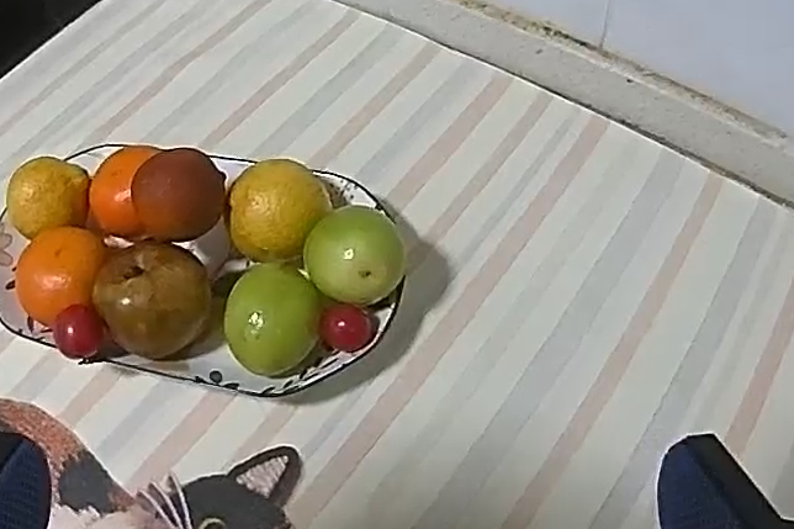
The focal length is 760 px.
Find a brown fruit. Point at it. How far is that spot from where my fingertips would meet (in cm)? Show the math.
Where the fingertips would meet: pixel (356, 436), depth: about 12.9 cm
Brown fruit: pixel (174, 191), depth: about 41.9 cm
Forward = object depth - fingertip depth = 41.9 - 12.9 = 29.0 cm
Right of the fingertips: about -9.9 cm
Down from the fingertips: about -5.6 cm
Total distance = sqrt(forward^2 + right^2 + down^2) = sqrt(29.0^2 + (-9.9)^2 + (-5.6)^2) = 31.2 cm
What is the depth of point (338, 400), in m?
0.42
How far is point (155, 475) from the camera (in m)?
0.40
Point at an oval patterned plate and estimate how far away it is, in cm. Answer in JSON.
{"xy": [208, 364], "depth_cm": 42.6}
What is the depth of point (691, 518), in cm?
10.3
